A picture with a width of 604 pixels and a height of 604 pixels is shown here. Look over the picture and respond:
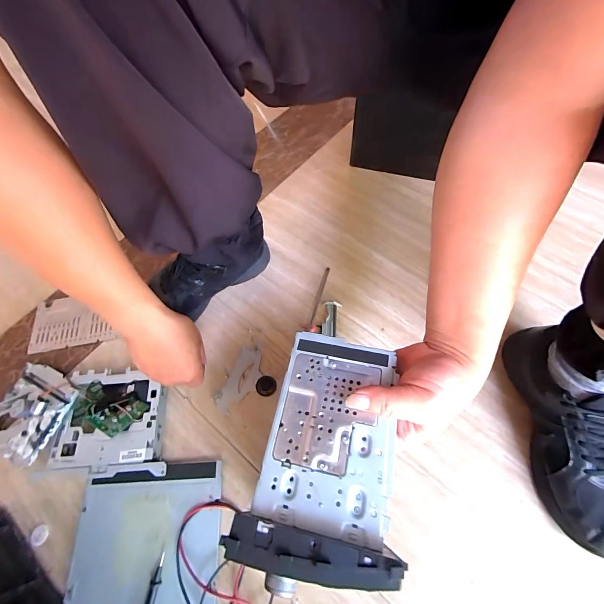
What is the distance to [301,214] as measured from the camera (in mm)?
607

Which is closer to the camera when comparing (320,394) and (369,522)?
(369,522)

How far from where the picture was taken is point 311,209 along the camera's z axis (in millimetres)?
611

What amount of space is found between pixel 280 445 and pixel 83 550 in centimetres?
33.9

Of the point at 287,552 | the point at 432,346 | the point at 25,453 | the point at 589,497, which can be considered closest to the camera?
the point at 287,552

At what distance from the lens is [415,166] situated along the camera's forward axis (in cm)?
62.1

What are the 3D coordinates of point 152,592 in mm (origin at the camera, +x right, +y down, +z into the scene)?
(-171, 333, 351)

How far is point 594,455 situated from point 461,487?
149 mm

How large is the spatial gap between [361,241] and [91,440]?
511 millimetres

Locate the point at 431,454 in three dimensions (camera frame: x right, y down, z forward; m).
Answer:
(0.170, 0.200, 0.403)

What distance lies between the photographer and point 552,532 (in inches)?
14.73

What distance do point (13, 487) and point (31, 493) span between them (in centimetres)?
2.9

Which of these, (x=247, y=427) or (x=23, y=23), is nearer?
(x=23, y=23)

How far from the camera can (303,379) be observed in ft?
0.91

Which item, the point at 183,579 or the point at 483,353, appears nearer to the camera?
the point at 483,353

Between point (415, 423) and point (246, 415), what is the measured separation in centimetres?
26.5

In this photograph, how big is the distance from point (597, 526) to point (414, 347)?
0.981ft

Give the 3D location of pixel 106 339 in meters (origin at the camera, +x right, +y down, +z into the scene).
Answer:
(-0.319, 0.061, 0.500)

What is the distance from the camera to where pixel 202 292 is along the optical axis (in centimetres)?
47.2

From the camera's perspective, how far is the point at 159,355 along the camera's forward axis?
0.35 m

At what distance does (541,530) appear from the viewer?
1.242ft

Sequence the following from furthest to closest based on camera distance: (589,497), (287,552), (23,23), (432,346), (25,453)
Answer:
(25,453) → (589,497) → (432,346) → (287,552) → (23,23)

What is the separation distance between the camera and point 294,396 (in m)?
0.27
